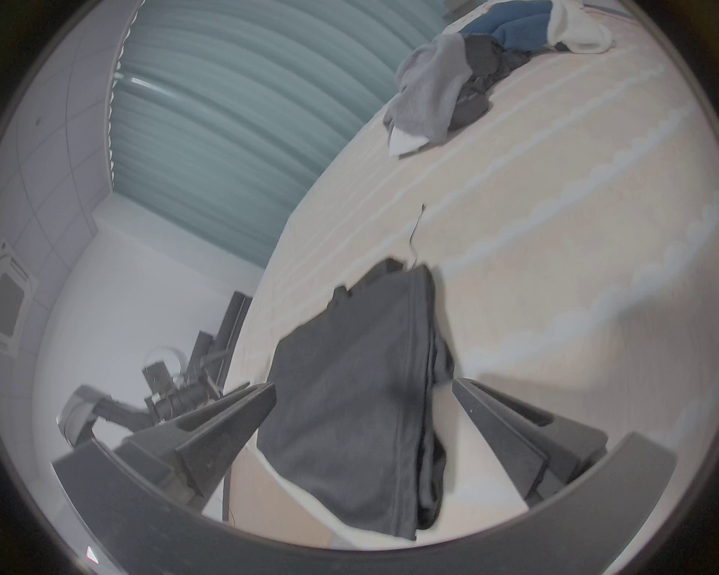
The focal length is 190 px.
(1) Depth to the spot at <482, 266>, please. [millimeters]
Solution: I'd say 124 millimeters.
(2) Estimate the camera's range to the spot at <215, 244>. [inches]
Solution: 86.0 inches or so.
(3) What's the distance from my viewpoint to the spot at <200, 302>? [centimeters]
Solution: The depth is 214.0 centimeters.
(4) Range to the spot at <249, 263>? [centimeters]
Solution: Somewhere near 247.6 centimeters.
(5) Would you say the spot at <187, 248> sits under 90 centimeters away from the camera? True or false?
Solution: false
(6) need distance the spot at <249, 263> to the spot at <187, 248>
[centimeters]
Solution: Best guess: 86.5 centimeters.
